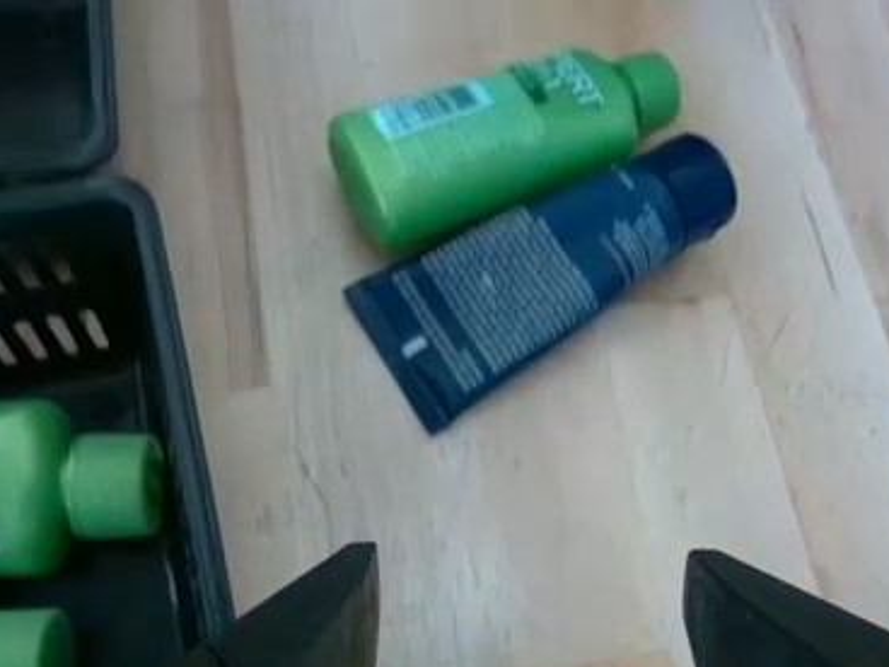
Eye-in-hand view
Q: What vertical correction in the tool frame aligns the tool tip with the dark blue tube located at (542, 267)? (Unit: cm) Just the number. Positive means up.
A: 2.9
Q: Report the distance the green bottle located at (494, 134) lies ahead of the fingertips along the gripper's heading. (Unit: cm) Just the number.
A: 12.1
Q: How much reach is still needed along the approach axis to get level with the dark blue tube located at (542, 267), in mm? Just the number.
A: 113
